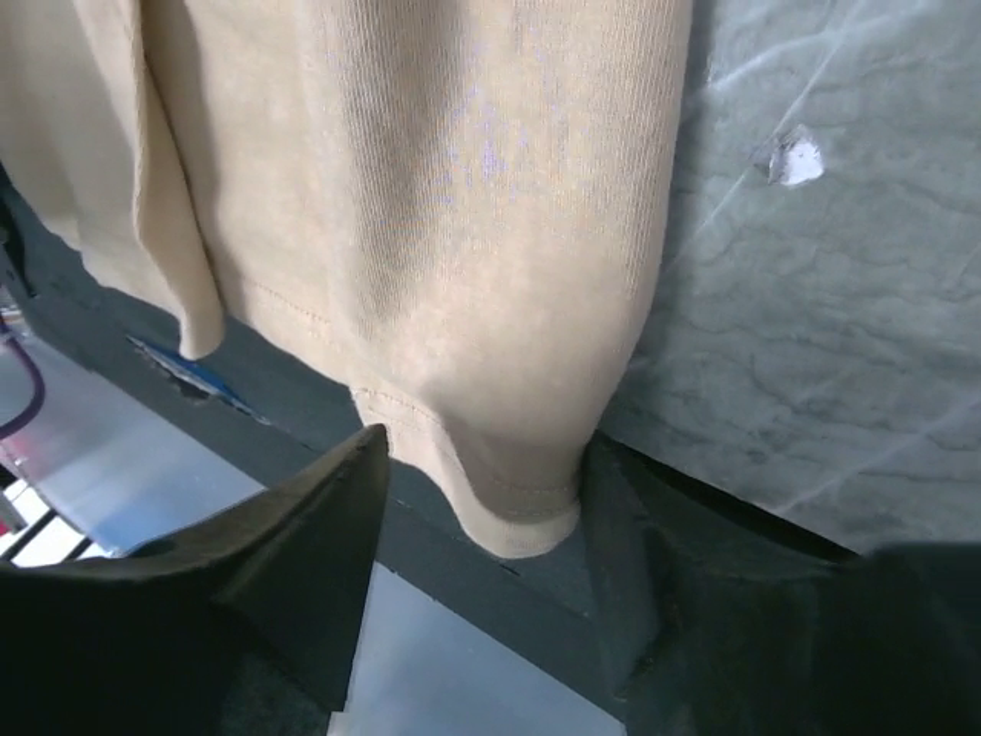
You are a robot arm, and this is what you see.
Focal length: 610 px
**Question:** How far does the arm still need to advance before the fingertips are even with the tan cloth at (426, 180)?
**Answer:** 0.9 inches

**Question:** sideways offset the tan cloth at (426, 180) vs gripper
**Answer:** Left: 0.4 inches

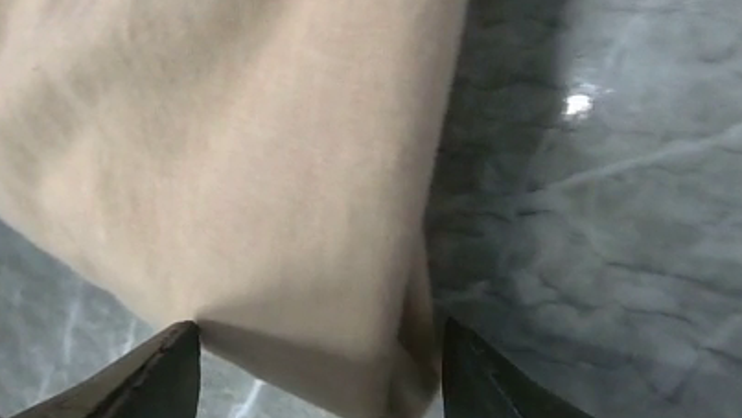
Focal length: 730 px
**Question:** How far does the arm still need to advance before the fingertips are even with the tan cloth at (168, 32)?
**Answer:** 1.0 inches

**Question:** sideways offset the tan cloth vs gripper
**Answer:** Left: 1.0 inches

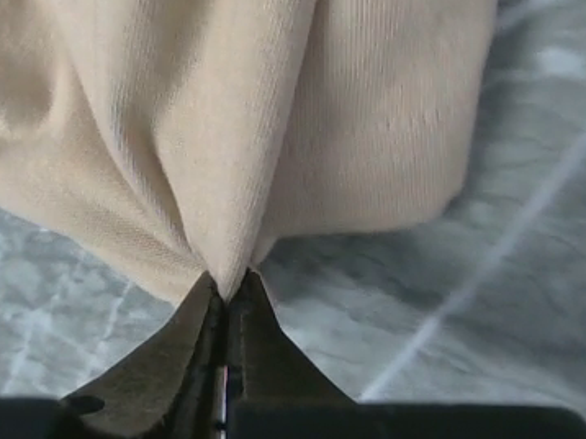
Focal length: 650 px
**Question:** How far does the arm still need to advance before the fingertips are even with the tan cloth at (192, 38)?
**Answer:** 1.1 inches

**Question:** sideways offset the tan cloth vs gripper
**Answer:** Left: 0.3 inches

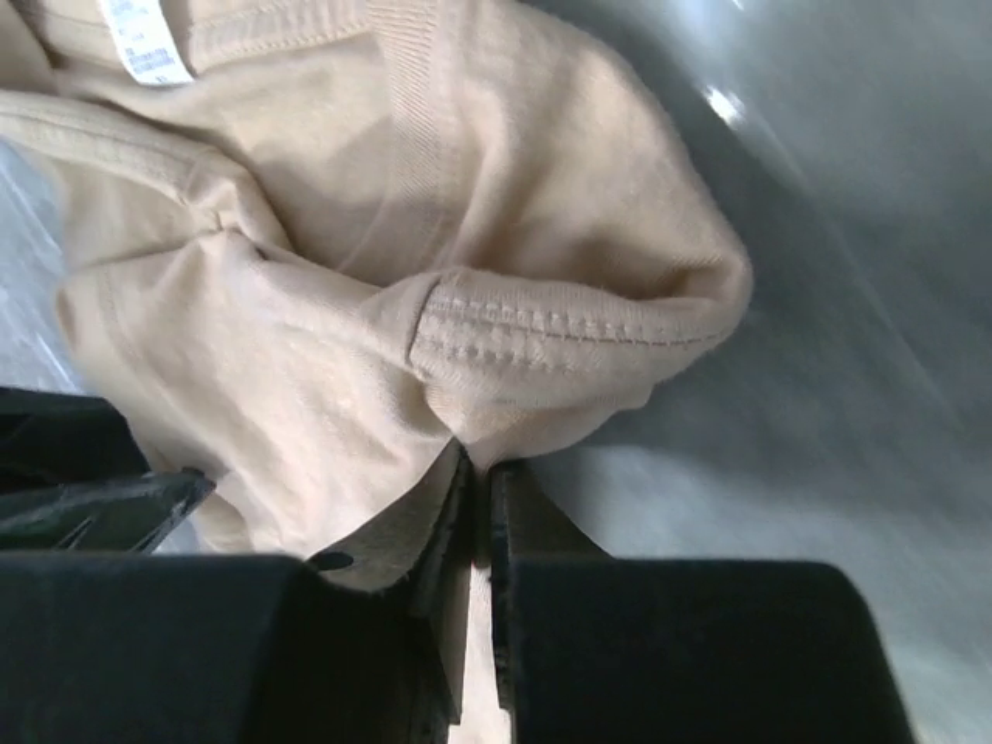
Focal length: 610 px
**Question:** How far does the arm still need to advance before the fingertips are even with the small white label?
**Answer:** 3.0 inches

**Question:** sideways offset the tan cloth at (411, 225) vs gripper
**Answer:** Left: 0.7 inches

